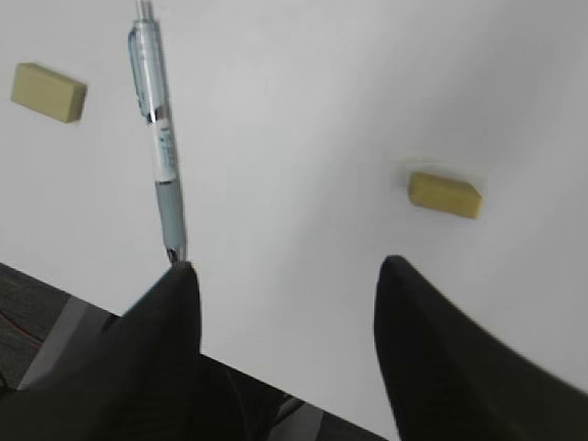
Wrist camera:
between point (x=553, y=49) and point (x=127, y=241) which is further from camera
point (x=127, y=241)
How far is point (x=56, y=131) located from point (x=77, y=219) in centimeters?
about 5.1 centimeters
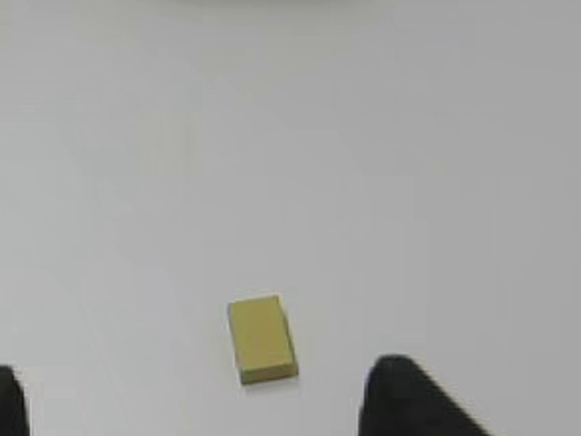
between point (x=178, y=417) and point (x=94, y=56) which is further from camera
point (x=94, y=56)
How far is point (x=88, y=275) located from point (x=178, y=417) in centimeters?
about 7.6 centimeters
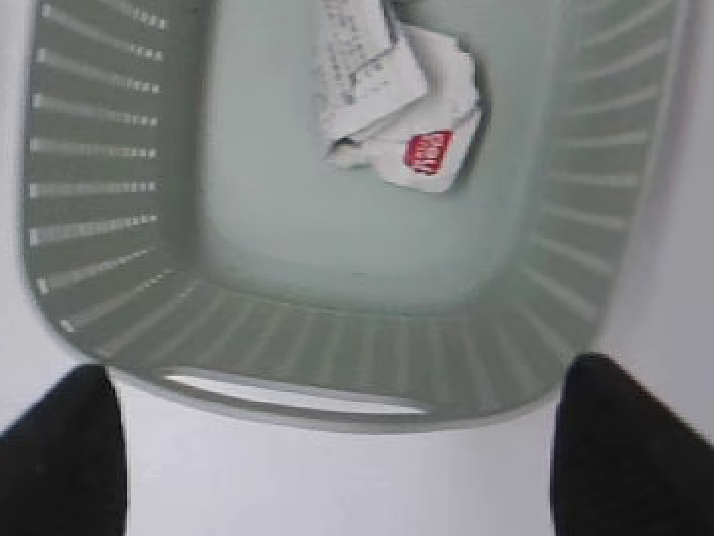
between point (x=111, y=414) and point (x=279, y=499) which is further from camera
point (x=279, y=499)
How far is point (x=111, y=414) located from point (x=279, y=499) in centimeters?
about 22.8 centimeters
